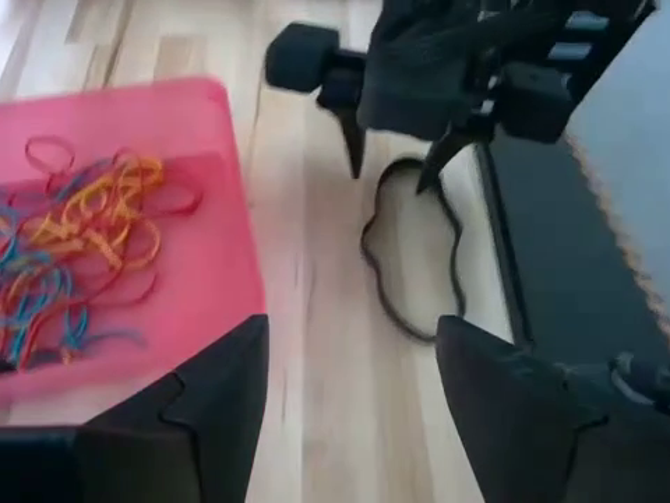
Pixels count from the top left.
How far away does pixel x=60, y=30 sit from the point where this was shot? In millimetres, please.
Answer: I'd say 409 millimetres.
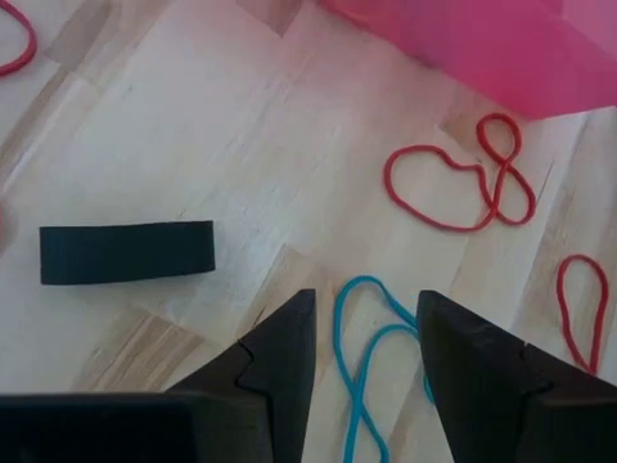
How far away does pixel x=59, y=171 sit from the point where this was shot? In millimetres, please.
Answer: I'd say 152 millimetres.
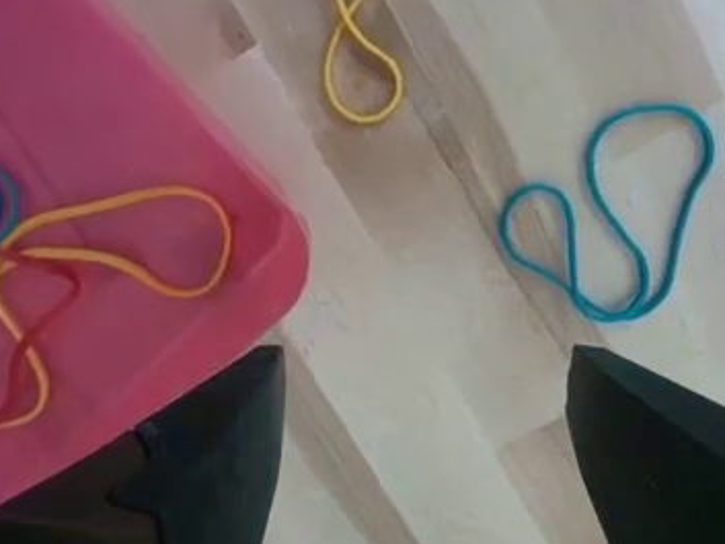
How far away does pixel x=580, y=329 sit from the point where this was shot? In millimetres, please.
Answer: I'd say 247 millimetres.
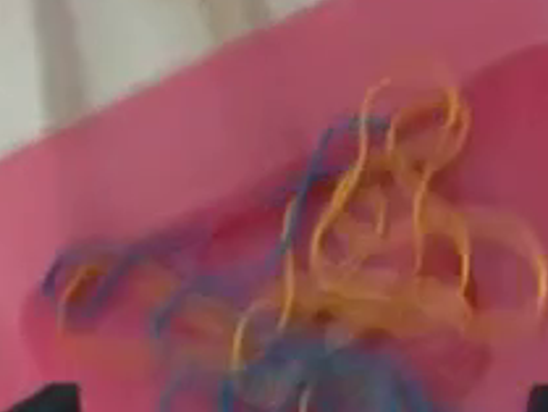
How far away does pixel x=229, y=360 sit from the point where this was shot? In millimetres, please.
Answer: I'd say 291 millimetres.
